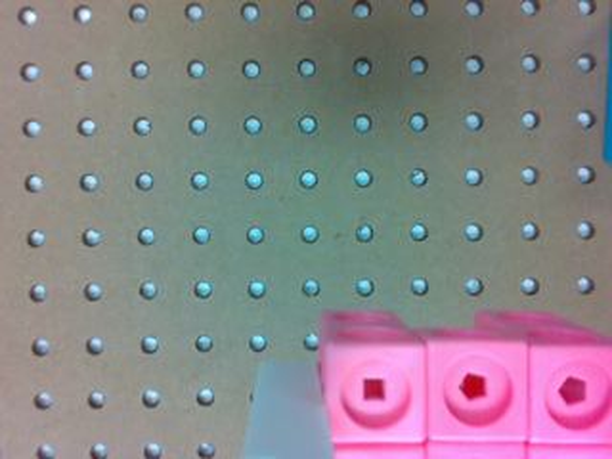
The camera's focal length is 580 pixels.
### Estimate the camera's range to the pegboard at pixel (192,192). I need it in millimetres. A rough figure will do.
271 mm.

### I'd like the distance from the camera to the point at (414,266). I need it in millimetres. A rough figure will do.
272 mm.

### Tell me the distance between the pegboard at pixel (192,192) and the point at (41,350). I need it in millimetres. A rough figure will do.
102 mm.

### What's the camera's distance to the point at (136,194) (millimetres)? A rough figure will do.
271 mm.

